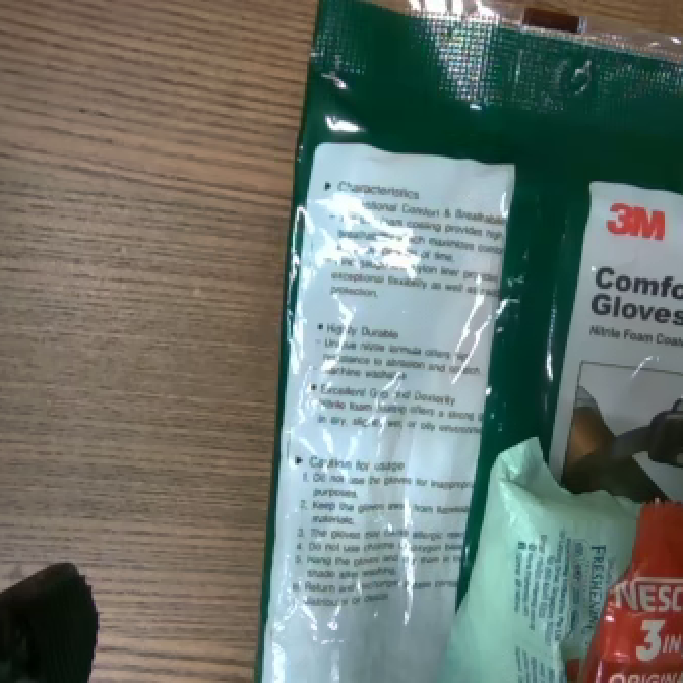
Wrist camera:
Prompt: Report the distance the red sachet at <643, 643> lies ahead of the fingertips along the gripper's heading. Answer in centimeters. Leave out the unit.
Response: 2.3

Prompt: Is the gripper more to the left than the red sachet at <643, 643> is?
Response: yes

